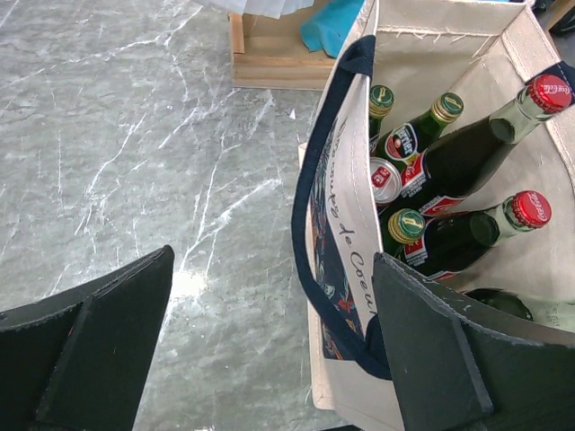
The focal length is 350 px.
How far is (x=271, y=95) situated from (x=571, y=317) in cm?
45.0

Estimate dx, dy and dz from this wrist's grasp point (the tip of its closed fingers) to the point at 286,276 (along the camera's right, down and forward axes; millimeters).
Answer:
(6, 56, 295)

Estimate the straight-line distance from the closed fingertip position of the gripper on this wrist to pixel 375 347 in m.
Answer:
0.087

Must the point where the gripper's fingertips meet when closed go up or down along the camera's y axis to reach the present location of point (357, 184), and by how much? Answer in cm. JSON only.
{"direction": "up", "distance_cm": 3.9}

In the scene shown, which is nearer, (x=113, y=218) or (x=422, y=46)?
(x=422, y=46)

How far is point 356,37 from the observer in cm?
29.4

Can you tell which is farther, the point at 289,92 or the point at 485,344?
the point at 289,92

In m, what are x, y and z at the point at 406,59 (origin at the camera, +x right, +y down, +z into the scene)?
(0.114, -0.150, 0.331)

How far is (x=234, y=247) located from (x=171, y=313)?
0.352ft

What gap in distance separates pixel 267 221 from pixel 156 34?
0.340 m

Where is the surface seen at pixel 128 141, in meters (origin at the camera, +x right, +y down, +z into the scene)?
(-0.210, -0.102, 0.466)

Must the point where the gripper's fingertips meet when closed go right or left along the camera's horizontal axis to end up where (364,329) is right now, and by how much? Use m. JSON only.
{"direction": "right", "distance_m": 0.053}

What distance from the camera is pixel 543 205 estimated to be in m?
0.244

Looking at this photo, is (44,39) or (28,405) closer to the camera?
(28,405)

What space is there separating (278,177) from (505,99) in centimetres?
27.6

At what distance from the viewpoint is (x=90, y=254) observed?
41.0 cm

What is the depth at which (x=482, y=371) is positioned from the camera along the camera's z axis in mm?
66

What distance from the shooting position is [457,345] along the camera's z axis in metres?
0.075

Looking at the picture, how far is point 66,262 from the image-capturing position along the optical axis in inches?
15.86

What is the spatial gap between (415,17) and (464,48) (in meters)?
0.065

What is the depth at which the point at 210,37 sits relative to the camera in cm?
54.9

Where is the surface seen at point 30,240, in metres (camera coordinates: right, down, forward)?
(-0.297, 0.026, 0.404)

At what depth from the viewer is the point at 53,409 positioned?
75 millimetres

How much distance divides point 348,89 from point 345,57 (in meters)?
0.023

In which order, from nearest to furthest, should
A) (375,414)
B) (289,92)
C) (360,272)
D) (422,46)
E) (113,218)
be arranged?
(360,272) → (375,414) → (422,46) → (113,218) → (289,92)

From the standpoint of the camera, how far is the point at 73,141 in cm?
45.2

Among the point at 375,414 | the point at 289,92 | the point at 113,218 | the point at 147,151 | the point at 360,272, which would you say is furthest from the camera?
the point at 289,92
